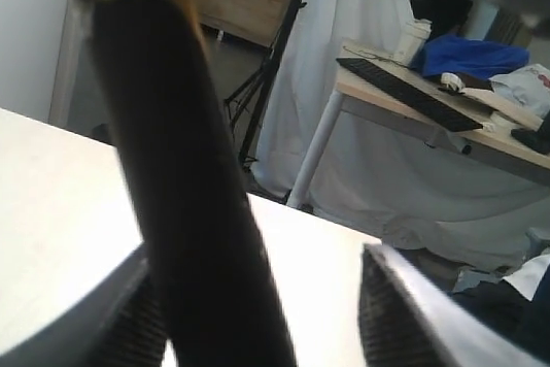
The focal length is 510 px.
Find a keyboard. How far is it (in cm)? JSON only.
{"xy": [454, 121], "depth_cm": 123.7}
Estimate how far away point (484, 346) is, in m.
0.076
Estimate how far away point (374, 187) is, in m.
1.998
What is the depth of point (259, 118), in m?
2.086
